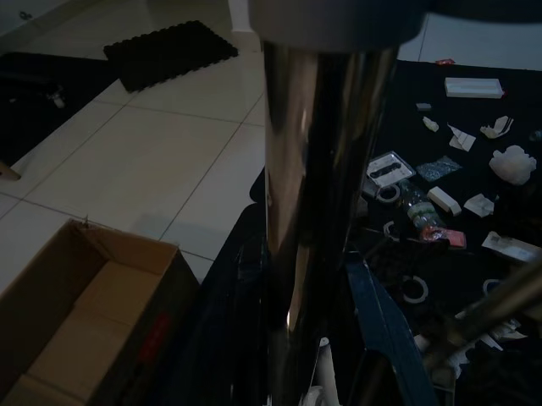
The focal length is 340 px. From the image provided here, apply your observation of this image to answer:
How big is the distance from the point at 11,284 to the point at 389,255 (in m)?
0.799

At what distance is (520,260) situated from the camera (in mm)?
719

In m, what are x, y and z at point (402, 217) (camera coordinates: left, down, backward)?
(-0.334, 0.032, -0.864)

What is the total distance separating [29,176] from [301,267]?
1368 millimetres

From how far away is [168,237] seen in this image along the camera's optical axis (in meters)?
0.919

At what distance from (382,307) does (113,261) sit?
36.10 inches

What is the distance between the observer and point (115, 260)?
85.6cm

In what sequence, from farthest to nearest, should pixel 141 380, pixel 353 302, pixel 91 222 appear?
pixel 91 222
pixel 141 380
pixel 353 302

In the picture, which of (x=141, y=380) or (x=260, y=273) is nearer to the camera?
(x=260, y=273)

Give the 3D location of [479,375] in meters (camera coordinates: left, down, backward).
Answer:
(-0.355, 0.292, -0.574)

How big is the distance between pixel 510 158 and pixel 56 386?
3.918 feet

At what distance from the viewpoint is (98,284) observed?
83.2 cm

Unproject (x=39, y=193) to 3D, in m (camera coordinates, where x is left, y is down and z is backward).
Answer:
(0.756, -0.039, -1.083)

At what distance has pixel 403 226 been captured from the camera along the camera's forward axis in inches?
33.38

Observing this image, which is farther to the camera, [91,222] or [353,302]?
[91,222]

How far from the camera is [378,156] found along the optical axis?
1014 mm

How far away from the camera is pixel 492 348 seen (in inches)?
23.19

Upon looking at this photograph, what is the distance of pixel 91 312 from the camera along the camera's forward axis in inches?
30.99

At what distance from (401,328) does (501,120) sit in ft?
3.996

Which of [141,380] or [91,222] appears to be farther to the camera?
[91,222]

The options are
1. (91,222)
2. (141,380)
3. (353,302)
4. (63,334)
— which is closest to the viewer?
(353,302)

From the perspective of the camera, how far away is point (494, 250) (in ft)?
2.465

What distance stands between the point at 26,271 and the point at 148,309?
29.8 centimetres
